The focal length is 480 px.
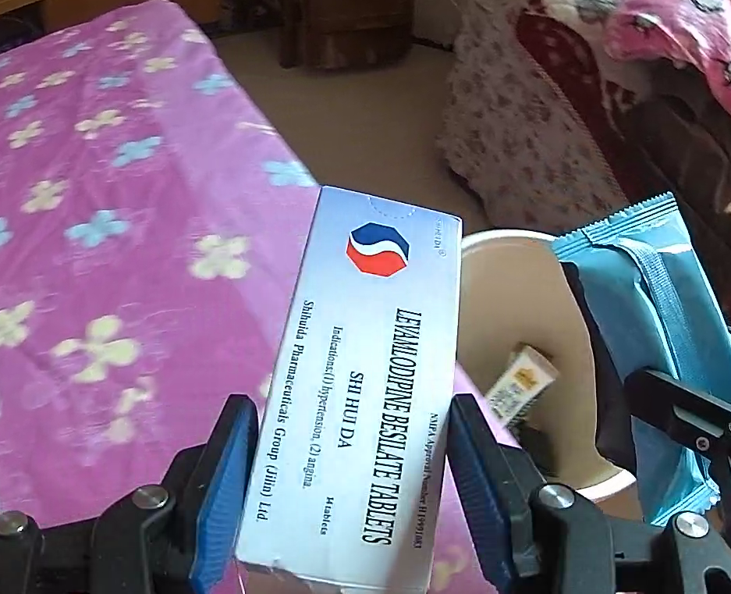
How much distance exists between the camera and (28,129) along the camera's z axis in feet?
1.17

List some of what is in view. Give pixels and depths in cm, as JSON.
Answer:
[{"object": "bin", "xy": [491, 286], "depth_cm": 48.6}, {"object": "silver tablet box", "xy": [358, 412], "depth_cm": 11.1}, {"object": "pink flowered table", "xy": [75, 186], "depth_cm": 31.2}]

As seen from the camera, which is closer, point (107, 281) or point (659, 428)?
point (659, 428)

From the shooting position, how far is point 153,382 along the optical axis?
0.23 m

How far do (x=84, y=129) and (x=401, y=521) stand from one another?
1.368 ft

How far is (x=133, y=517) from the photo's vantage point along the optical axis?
69 mm

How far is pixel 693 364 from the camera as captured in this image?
0.466ft

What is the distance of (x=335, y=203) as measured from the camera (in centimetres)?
13.9

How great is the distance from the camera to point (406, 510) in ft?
0.34

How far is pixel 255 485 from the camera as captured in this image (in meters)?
0.10

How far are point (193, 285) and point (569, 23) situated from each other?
64.5 cm

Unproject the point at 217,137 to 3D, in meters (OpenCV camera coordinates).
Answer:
(-0.120, -0.129, 0.362)

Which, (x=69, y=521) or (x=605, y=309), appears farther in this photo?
(x=69, y=521)

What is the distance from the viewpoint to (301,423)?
0.355 ft

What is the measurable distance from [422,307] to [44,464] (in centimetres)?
20.3

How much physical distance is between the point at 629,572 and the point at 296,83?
1.41 meters

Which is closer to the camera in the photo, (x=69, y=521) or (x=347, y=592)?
(x=347, y=592)

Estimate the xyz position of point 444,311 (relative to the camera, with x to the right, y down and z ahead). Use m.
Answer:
(0.021, 0.004, 0.129)
